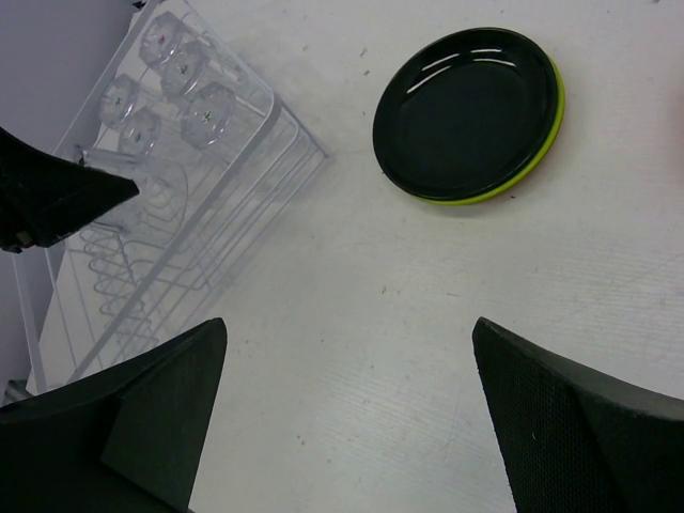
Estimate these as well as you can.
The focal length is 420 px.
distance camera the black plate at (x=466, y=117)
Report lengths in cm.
I'd estimate 34.1 centimeters.
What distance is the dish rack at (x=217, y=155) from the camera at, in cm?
About 38.6 centimeters.
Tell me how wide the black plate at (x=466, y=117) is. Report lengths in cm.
14.5 centimeters
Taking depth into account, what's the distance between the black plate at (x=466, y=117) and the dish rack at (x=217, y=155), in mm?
Around 222 millimeters.
